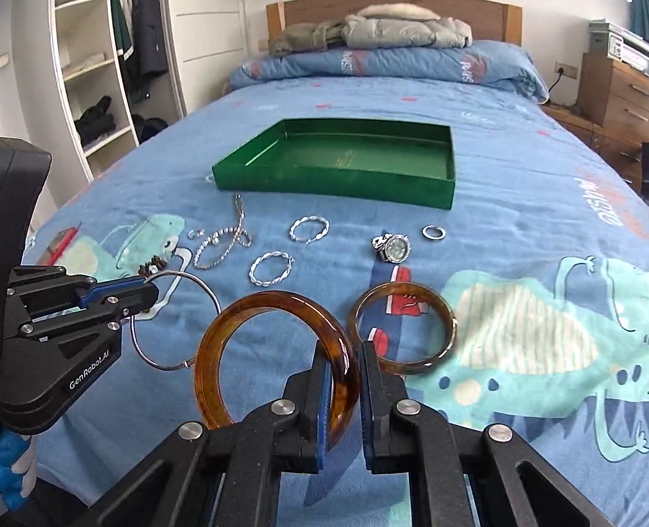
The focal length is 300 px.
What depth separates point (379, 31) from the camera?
3.392ft

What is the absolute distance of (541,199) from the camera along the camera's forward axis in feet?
1.003

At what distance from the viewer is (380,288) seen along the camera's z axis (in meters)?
0.222

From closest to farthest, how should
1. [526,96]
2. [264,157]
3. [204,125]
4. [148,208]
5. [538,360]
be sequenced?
[538,360], [148,208], [264,157], [204,125], [526,96]

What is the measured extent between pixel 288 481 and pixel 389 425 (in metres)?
0.112

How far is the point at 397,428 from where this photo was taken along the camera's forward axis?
0.234 feet

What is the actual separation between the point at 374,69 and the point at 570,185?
1105 millimetres

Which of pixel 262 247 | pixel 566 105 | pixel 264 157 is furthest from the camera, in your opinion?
pixel 566 105

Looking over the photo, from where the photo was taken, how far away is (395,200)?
31.0cm

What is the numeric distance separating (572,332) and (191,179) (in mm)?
518

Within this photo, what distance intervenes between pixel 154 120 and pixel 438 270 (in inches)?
70.42

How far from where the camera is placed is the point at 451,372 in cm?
17.2

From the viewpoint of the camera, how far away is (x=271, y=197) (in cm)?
34.9

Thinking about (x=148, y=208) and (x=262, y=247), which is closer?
(x=262, y=247)

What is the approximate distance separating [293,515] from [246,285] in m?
0.183

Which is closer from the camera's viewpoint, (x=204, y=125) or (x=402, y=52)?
(x=204, y=125)

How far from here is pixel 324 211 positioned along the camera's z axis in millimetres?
314

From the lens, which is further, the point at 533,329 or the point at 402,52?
the point at 402,52

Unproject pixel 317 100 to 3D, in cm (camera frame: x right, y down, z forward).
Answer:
(-2.7, -46.5, 76.8)

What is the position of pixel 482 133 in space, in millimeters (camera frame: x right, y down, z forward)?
(315, -269, 508)

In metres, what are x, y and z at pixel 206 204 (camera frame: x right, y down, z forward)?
(-0.155, -0.077, 0.365)

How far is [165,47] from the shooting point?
111.9 centimetres

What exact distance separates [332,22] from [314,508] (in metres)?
1.724
